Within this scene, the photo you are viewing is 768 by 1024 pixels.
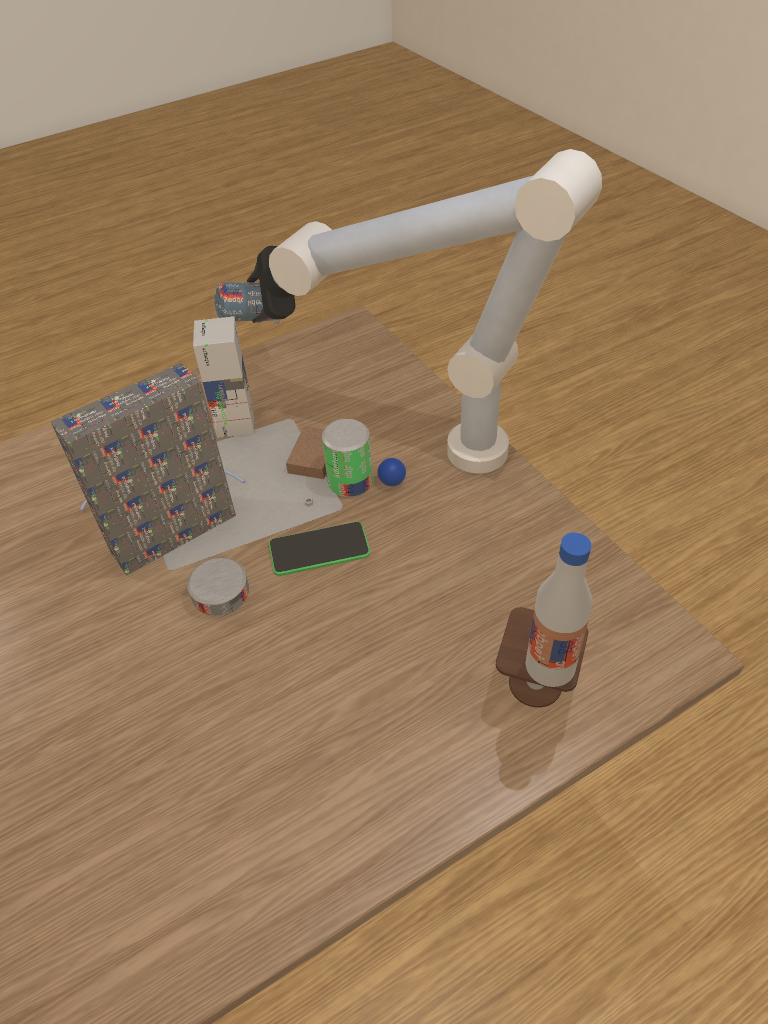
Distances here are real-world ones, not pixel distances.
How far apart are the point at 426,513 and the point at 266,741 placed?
441 mm

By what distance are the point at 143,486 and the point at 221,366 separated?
273 millimetres

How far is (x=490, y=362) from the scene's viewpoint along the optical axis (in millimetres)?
1182

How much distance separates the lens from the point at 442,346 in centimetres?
278.7

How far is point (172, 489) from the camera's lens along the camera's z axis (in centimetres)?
118.0

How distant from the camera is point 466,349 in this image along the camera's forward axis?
1.19 m

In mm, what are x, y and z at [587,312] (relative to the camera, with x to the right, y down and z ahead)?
(723, -709, 2886)

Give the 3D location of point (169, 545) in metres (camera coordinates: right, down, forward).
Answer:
(-0.329, 0.051, 1.245)

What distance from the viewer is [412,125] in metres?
3.99

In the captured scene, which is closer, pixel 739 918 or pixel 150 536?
pixel 150 536

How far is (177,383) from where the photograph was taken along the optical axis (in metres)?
1.09

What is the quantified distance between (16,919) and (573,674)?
0.69m

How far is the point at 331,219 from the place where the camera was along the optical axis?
133.88 inches

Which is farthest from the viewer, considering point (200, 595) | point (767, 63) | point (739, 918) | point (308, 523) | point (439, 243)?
point (767, 63)

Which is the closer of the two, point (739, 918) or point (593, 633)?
point (593, 633)

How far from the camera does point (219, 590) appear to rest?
3.800 feet

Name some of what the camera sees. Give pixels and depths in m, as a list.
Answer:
- can [218, 586]: 1.163 m

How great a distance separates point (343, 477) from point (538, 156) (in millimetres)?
2995
